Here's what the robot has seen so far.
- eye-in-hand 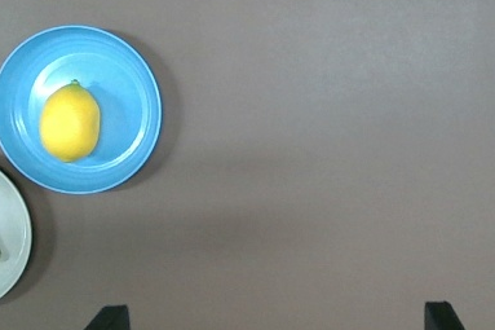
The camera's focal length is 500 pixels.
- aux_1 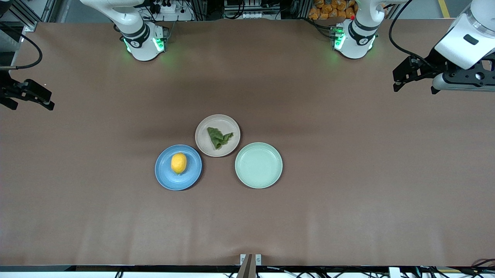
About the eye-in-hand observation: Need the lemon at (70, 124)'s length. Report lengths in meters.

approximately 0.087 meters

